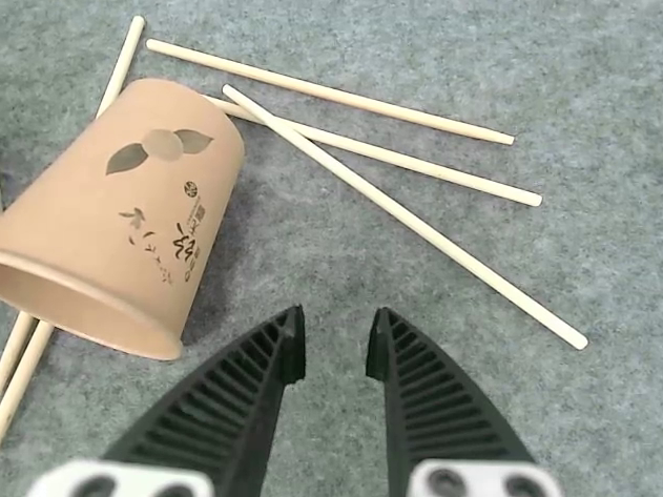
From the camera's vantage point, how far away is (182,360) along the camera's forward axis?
7.45 inches

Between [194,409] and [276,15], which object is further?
[276,15]

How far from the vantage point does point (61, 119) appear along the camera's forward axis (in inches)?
9.20

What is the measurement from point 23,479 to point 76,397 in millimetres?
32

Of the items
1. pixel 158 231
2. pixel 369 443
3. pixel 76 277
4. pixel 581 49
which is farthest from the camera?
pixel 581 49

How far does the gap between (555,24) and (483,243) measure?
5.35 inches

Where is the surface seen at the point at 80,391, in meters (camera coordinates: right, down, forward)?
(-0.097, 0.055, 0.186)

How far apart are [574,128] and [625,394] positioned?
0.121m

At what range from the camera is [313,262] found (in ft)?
0.669

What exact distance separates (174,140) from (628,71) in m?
0.222

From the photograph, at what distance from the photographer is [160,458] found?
0.081 meters

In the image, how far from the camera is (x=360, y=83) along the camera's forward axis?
0.790 ft

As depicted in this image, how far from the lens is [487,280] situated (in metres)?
0.197

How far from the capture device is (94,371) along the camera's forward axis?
0.619 feet

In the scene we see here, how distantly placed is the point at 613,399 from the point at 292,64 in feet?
0.678

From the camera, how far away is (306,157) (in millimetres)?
224

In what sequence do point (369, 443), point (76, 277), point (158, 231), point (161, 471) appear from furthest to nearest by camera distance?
point (369, 443), point (158, 231), point (76, 277), point (161, 471)

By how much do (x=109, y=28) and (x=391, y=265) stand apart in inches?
7.77

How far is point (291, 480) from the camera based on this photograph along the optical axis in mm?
171

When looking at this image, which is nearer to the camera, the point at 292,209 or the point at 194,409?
the point at 194,409

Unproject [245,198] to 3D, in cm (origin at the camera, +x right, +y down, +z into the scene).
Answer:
(-3.9, -2.3, 21.7)

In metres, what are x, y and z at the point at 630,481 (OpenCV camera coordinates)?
(0.105, 0.082, 0.168)

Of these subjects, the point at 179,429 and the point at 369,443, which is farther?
the point at 369,443
